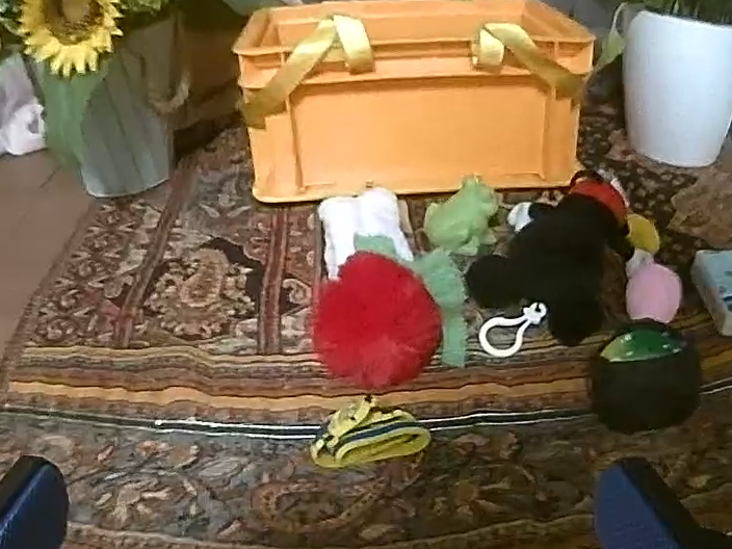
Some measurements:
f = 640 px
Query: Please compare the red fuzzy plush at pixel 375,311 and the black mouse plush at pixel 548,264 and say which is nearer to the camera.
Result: The red fuzzy plush
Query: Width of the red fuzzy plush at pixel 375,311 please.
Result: Approx. 7.1 cm
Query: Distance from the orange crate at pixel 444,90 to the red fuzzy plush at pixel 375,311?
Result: Approx. 23.7 cm
